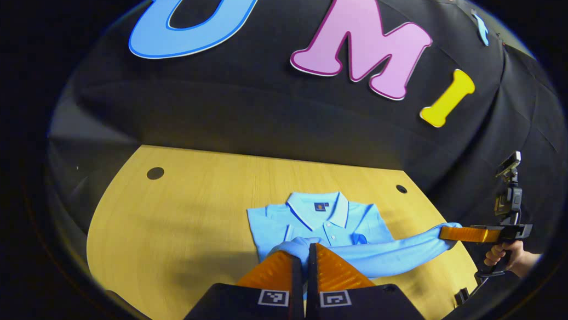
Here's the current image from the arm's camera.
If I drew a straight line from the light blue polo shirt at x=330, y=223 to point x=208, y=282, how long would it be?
308 millimeters
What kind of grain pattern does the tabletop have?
Wood
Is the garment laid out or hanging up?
Laid out flat
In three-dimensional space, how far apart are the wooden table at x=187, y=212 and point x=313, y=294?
371 millimeters
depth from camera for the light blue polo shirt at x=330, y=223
381 millimeters
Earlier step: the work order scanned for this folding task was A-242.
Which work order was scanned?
Work order A-242
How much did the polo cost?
The photo doesn't show its price, so I can't tell.
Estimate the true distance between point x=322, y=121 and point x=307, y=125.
44 millimeters
